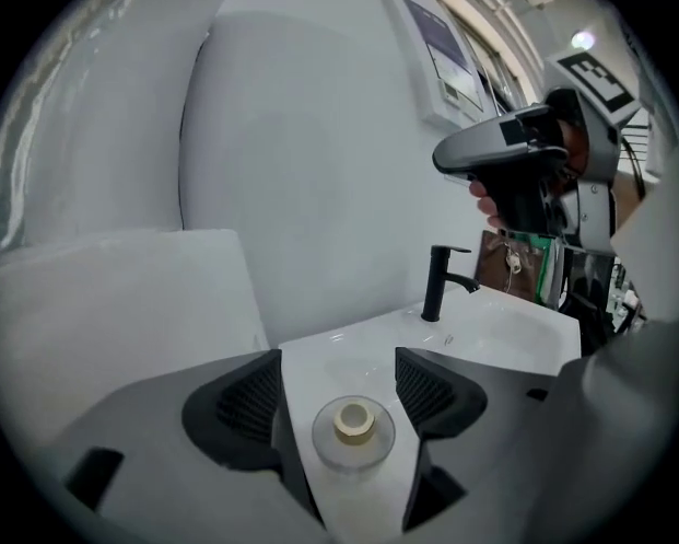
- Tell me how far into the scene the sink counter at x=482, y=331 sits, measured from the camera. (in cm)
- Around 37.7 cm
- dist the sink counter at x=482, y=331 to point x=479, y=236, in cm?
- Around 37.8 cm
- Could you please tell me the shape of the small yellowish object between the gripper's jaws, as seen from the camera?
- It looks round, like a ring.
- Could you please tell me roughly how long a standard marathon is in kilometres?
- About 42 kilometres
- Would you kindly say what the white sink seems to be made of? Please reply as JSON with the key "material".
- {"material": "ceramic"}
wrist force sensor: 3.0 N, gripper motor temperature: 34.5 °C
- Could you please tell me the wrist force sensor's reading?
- The wrist force sensor reads 3.0 N.
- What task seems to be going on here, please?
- Using grippers at a bathroom sink
